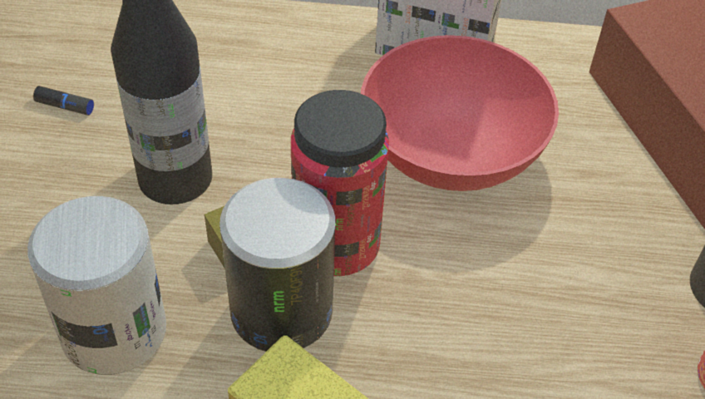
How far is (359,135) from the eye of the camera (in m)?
0.638

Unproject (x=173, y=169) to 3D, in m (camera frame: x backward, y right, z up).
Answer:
(-0.741, -0.135, 0.023)

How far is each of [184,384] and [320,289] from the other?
0.118 meters

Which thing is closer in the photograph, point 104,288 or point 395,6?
point 104,288

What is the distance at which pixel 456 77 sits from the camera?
0.841 metres

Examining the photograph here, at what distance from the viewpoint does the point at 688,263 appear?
2.465ft

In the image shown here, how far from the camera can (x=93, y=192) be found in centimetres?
77.8

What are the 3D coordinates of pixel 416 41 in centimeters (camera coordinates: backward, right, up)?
(-81.9, 5.4, 13.2)

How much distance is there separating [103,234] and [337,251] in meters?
0.171

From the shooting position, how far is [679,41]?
806 mm

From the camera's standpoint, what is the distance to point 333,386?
2.077 feet

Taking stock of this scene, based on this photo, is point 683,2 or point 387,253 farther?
point 683,2

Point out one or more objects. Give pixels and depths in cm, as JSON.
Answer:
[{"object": "bowl", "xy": [462, 110], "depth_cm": 84.1}]

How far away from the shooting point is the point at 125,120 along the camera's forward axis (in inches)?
28.37

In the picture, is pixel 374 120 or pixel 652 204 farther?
pixel 652 204

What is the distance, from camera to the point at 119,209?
627mm

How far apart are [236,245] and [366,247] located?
129 mm

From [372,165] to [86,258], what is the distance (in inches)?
7.53
